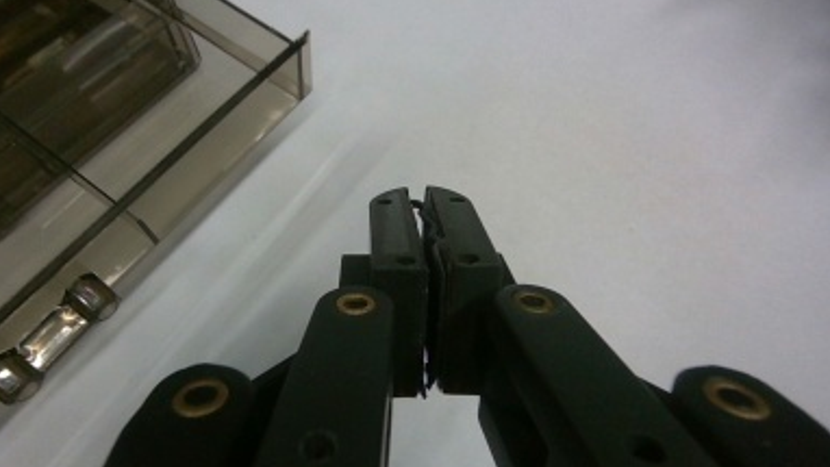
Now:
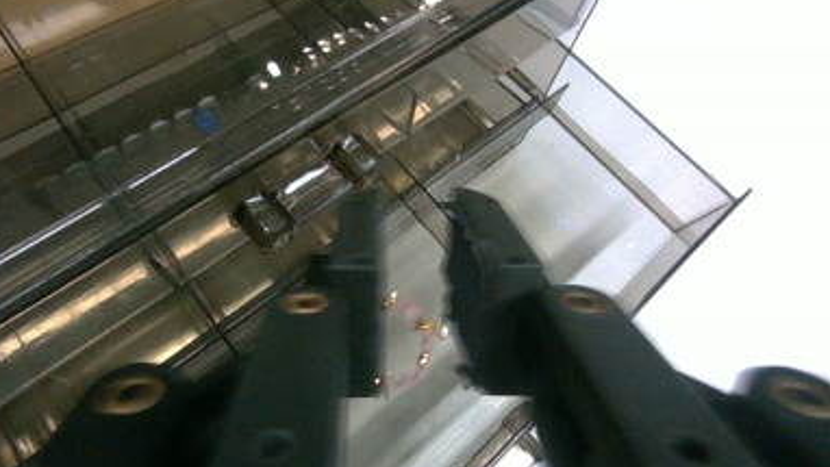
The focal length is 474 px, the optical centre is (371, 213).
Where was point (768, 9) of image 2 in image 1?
out of view
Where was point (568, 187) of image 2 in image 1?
hidden
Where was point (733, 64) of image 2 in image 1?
out of view
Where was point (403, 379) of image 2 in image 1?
hidden
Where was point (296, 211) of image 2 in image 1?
moved
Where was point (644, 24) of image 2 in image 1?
out of view
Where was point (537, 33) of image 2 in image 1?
out of view
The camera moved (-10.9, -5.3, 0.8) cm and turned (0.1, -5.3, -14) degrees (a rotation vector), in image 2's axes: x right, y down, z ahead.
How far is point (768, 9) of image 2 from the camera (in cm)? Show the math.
Match in image 1: out of view, so can't triangulate
Depth by eye ≈ 27.6 cm
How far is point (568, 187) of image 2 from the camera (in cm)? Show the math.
Match in image 1: hidden, so can't triangulate
Depth by eye ≈ 21.4 cm
